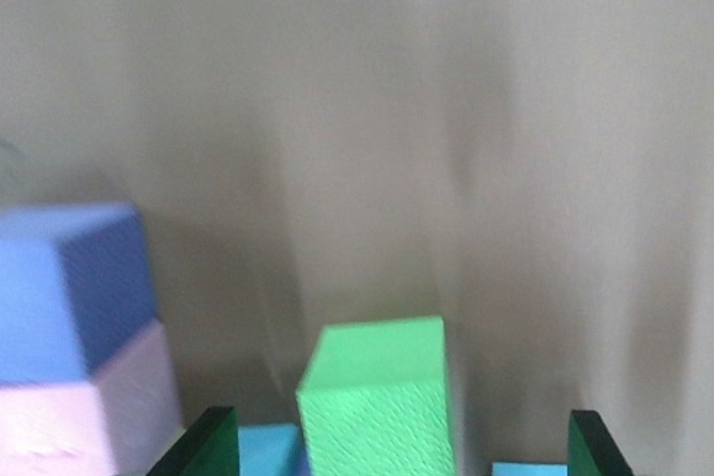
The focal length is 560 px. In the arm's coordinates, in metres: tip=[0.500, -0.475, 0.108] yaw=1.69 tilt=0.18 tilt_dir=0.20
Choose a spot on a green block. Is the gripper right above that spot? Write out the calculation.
Green block: pixel (373, 389)
Spot straight below the gripper: (413, 295)
Offset right in the picture ≈ -0.015 m
Offset up in the picture ≈ -0.015 m
Picture right, in the arm's axes = (cos(yaw), sin(yaw)) = (cos(1.69), sin(1.69)) = (-0.119, 0.993)
Picture up, in the arm's axes = (-sin(yaw), cos(yaw)) = (-0.993, -0.119)
Move = offset right * picture right + offset up * picture up = -0.015 * (-0.119, 0.993) + (-0.015) * (-0.993, -0.119) = (0.017, -0.013) m
Target = tip + move = (0.500, -0.475) + (0.017, -0.013) = (0.517, -0.488) m
Distance to move = sqrt(0.017^2 + (-0.013)^2) = 0.021 m
Lined up (within 0.02 m)? 0.021 >= 0.02, so no
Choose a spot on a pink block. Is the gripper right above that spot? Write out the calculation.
Pink block: pixel (48, 440)
Spot straight below the gripper: (413, 295)
Offset right in the picture ≈ -0.149 m
Offset up in the picture ≈ -0.036 m
Picture right, in the arm's axes = (cos(yaw), sin(yaw)) = (cos(1.69), sin(1.69)) = (-0.119, 0.993)
Picture up, in the arm's axes = (-sin(yaw), cos(yaw)) = (-0.993, -0.119)
Move = offset right * picture right + offset up * picture up = -0.149 * (-0.119, 0.993) + (-0.036) * (-0.993, -0.119) = (0.053, -0.144) m
Target = tip + move = (0.500, -0.475) + (0.053, -0.144) = (0.553, -0.619) m
Distance to move = sqrt(0.053^2 + (-0.144)^2) = 0.153 m
Lined up (within 0.02 m)? 0.153 >= 0.02, so no
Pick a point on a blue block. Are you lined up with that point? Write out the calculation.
Blue block: pixel (61, 288)
Spot straight below the gripper: (413, 295)
Offset right in the picture ≈ -0.132 m
Offset up in the picture ≈ 0.029 m
Picture right, in the arm's axes = (cos(yaw), sin(yaw)) = (cos(1.69), sin(1.69)) = (-0.119, 0.993)
Picture up, in the arm's axes = (-sin(yaw), cos(yaw)) = (-0.993, -0.119)
Move = offset right * picture right + offset up * picture up = -0.132 * (-0.119, 0.993) + 0.029 * (-0.993, -0.119) = (-0.013, -0.135) m
Target = tip + move = (0.500, -0.475) + (-0.013, -0.135) = (0.487, -0.610) m
Distance to move = sqrt((-0.013)^2 + (-0.135)^2) = 0.136 m
Lined up (within 0.02 m)? 0.136 >= 0.02, so no
